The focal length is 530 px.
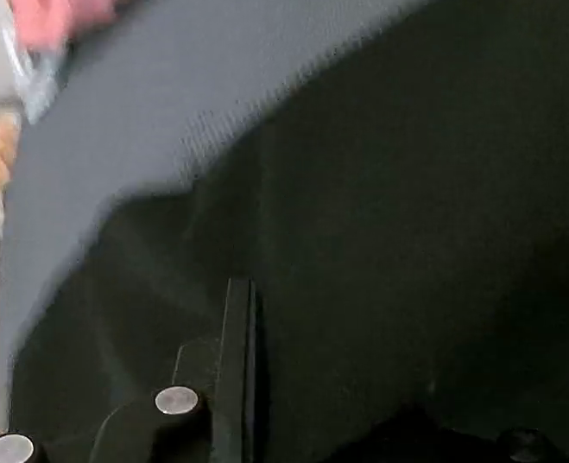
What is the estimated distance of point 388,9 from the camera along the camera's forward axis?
0.23 m

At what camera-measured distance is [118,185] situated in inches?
16.22

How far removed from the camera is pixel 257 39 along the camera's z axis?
299mm

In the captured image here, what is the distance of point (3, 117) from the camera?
786 millimetres

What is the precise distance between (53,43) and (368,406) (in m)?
0.54

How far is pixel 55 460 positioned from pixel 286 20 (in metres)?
0.26

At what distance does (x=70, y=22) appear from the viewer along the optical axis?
1.509ft

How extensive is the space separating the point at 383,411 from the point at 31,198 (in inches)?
24.60

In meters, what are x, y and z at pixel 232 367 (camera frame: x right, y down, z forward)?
(-0.009, 0.025, 0.094)

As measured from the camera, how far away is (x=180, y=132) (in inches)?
13.71

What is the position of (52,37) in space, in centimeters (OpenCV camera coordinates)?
(-24.7, -20.0, 49.8)

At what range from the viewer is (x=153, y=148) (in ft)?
1.23

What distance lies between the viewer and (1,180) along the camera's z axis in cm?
73.2

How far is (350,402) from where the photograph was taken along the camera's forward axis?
0.09m

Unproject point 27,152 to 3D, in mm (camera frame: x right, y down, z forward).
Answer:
(-356, -102, 669)
